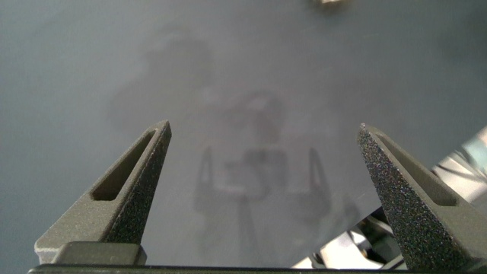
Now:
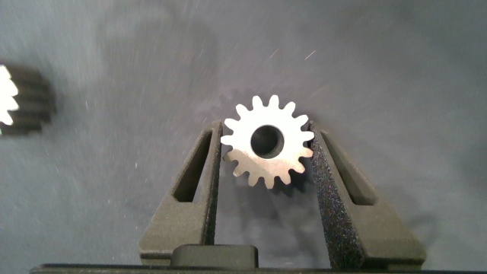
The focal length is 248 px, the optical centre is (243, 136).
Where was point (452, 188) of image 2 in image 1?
[433, 52]
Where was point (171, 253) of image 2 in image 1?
on the gripper
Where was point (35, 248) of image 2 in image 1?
[184, 18]
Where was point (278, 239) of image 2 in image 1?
[325, 52]
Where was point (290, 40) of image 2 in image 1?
out of view
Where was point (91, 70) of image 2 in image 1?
out of view
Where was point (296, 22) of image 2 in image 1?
out of view
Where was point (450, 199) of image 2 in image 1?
[430, 58]
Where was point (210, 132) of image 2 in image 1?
on the gripper
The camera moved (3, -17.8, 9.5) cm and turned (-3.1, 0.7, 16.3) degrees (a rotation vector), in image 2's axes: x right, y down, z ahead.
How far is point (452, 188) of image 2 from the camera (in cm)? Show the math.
Same point in image 1: (433, 52)
Lens distortion: small
Corrected for the turn = (433, 52) rotated by (3.1, -0.7, -16.3) degrees = (400, -13)
Shift in y = -13 − 188 = -201 px
Pixels from centre = -13 − 136 = -149 px
Depth = (focal length × move down − pixels from centre × move ahead) / shift = (248 × (-17.8) − (-149) × 9.5) / (-201) = (-4414.4 − (-1415.5)) / (-201) = -2998.9 / (-201) = 14.9 cm
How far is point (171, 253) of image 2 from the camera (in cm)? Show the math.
Same point in image 1: it moves with the camera, so can't triangulate
Estimated depth ≈ 6.3 cm
